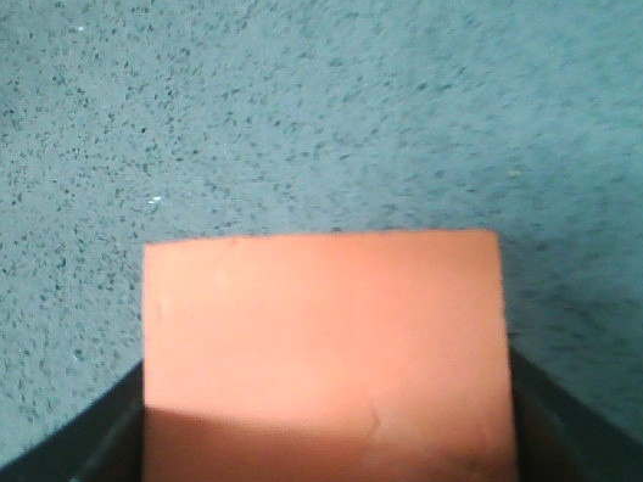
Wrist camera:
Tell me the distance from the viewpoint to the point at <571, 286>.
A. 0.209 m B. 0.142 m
A
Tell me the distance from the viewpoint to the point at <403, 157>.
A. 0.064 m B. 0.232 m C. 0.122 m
B
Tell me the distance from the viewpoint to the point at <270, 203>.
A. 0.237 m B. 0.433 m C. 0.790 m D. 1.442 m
A
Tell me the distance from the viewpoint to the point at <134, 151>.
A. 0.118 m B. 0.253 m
B
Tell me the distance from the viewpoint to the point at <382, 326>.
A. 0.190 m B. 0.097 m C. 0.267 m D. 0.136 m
B
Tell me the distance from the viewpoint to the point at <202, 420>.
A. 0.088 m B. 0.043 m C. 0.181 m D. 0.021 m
A
